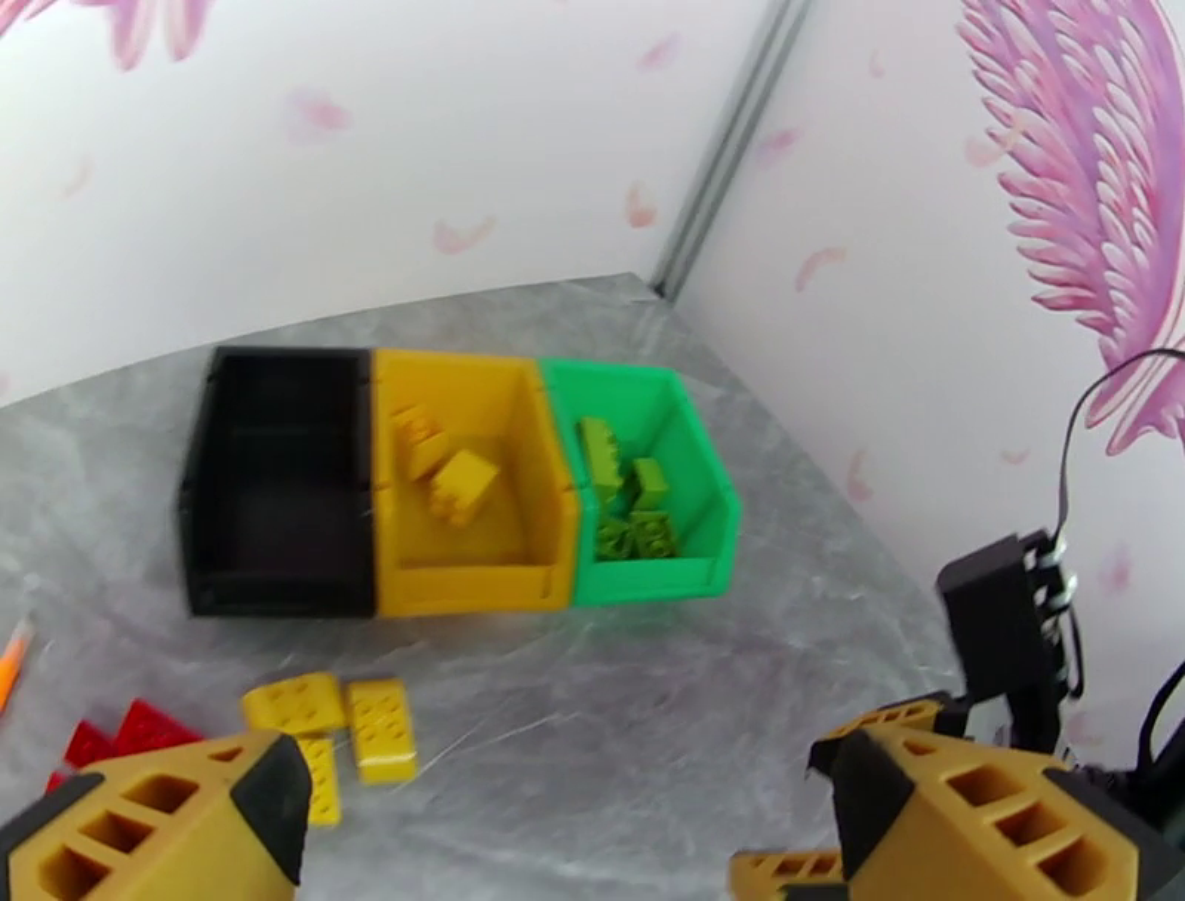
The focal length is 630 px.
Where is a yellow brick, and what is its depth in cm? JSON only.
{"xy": [319, 749], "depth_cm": 29.0}
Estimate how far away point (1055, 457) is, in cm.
45.5
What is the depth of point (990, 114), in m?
0.41
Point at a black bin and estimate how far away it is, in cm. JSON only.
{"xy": [273, 498], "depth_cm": 40.3}
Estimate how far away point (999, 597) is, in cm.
14.7
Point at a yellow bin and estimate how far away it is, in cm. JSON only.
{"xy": [491, 414], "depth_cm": 48.2}
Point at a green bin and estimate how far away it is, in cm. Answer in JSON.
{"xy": [643, 402], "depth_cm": 51.0}
